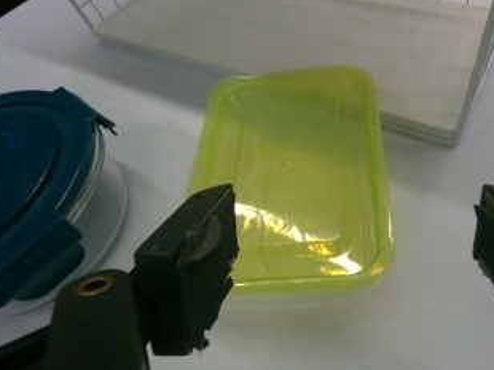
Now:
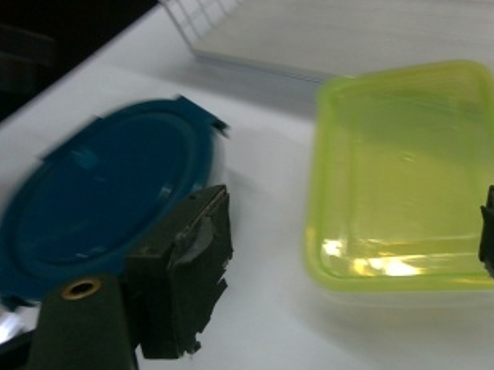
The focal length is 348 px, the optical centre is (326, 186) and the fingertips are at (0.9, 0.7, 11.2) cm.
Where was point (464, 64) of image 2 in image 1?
[353, 71]
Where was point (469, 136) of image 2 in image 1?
[348, 140]
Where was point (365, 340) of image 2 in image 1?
[249, 342]
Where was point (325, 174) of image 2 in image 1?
[206, 175]
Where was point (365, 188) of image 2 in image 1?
[248, 189]
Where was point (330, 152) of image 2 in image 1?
[214, 152]
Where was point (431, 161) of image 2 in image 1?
[311, 163]
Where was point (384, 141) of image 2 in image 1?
[270, 141]
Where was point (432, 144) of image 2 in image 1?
[314, 146]
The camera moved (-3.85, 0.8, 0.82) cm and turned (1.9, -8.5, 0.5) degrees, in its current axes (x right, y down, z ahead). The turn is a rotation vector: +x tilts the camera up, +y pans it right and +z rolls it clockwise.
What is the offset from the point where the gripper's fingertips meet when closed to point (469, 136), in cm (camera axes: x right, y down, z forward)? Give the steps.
Same point in image 1: (348, 140)
Lens distortion: small
Without the rotation = (348, 140) rotated by (-1.9, 8.5, -0.5) degrees = (400, 150)
Shift in x = 400 − 469 = -69 px
Pixels from centre = 400 − 326 = 74 px
Depth = (focal length × move right − pixels from centre × move ahead) ÷ shift = (348 × (-3.85) − 74 × 0.82) ÷ (-69) = (-1339.8 − 60.68) ÷ (-69) = -1400.48 ÷ (-69) = 20.3 cm
Right of the camera = (x − centre x) × depth ÷ focal length = (469 − 326) × 20.3 ÷ 348 = 8.3 cm
Down from the camera = (y − centre y) × depth ÷ focal length = (136 − 186) × 20.3 ÷ 348 = -2.9 cm
From the fingertips = (right, down, depth) − fingertips = (8.3, -2.9, 20.3) − (0.9, 0.7, 11.2) = (7.4, -3.6, 9.1) cm
Between the fingers? no
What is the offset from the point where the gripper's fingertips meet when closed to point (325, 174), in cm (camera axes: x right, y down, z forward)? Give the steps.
Same point in image 1: (206, 175)
Lens distortion: small
Without the rotation = (206, 175) rotated by (-1.9, 8.5, -0.5) degrees = (261, 188)
Shift in x = 261 − 325 = -64 px
Pixels from centre = 261 − 326 = -65 px
Depth = (focal length × move right − pixels from centre × move ahead) ÷ shift = (348 × (-3.85) − (-65) × 0.82) ÷ (-64) = (-1339.8 − (-53.3)) ÷ (-64) = -1286.5 ÷ (-64) = 20.1 cm
Right of the camera = (x − centre x) × depth ÷ focal length = (325 − 326) × 20.1 ÷ 348 = -0.1 cm
Down from the camera = (y − centre y) × depth ÷ focal length = (174 − 186) × 20.1 ÷ 348 = -0.7 cm
From the fingertips = (right, down, depth) − fingertips = (-0.1, -0.7, 20.1) − (0.9, 0.7, 11.2) = (-1.0, -1.4, 8.9) cm
Between the fingers? no
